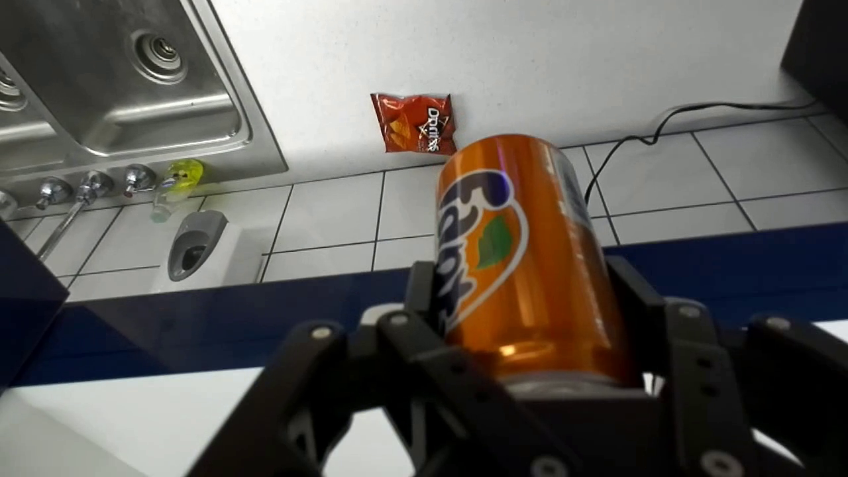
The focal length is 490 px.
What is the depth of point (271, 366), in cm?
10.5
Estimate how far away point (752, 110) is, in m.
0.86
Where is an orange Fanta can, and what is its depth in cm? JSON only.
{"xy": [523, 265], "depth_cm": 13.4}
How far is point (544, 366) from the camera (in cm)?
11.6
